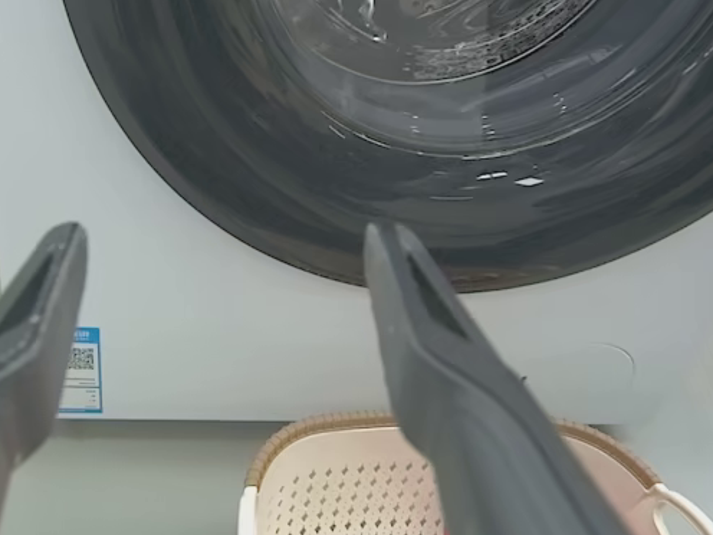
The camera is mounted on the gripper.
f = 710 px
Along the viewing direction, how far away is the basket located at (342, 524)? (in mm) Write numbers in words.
five hundred fifty-four millimetres
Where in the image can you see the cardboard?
not in frame
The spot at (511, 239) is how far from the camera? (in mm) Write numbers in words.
four hundred seventy-four millimetres
